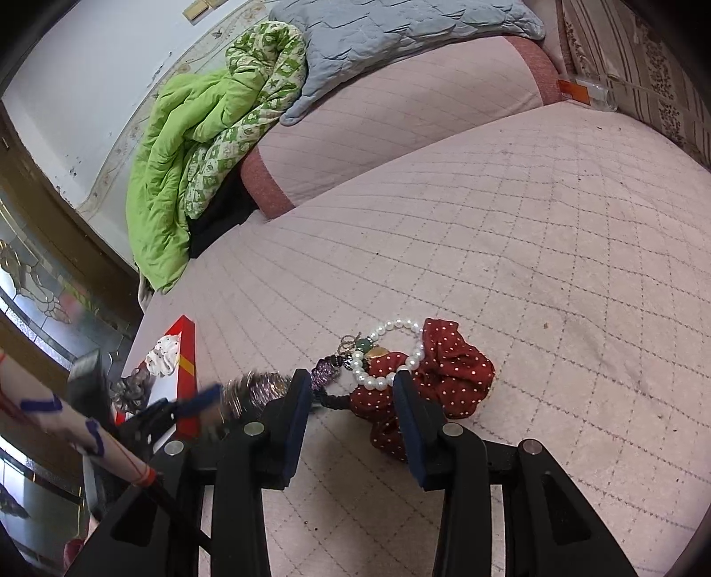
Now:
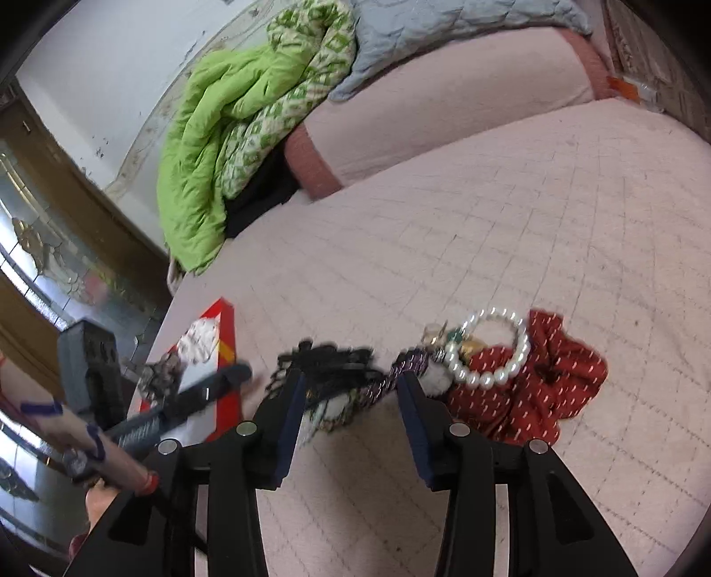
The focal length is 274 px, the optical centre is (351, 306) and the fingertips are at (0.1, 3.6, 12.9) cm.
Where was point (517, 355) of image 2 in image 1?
[408, 361]
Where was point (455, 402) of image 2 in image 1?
[352, 403]
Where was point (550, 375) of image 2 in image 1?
[439, 378]
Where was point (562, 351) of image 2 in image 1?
[450, 356]
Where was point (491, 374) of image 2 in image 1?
[384, 378]
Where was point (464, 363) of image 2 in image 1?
[364, 369]
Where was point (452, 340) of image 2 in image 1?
[358, 349]
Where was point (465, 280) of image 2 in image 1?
[379, 295]
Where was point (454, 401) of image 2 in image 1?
[352, 402]
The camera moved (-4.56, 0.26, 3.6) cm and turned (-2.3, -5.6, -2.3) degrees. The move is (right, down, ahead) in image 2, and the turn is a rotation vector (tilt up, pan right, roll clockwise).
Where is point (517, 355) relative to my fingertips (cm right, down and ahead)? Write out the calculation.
Match in image 1: (408, 361)
Lens distortion: too large to triangulate
Depth ≈ 14.4 cm
Right of the camera ≈ 10.2 cm
Down from the camera ≈ 3.0 cm
Offset = (right, down, depth) - fingertips = (10.2, 3.0, 14.4) - (0.1, 3.6, 12.9) = (10.1, -0.6, 1.5) cm
If I closed now, would that point be between the fingertips? no
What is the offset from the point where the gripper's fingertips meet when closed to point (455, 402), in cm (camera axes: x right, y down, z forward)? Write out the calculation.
Match in image 1: (352, 403)
Lens distortion: too large to triangulate
Depth ≈ 15.1 cm
Right of the camera ≈ 6.4 cm
Down from the camera ≈ 5.9 cm
Offset = (right, down, depth) - fingertips = (6.4, 5.9, 15.1) - (0.1, 3.6, 12.9) = (6.3, 2.3, 2.2) cm
If I closed now, would that point be between the fingertips? no
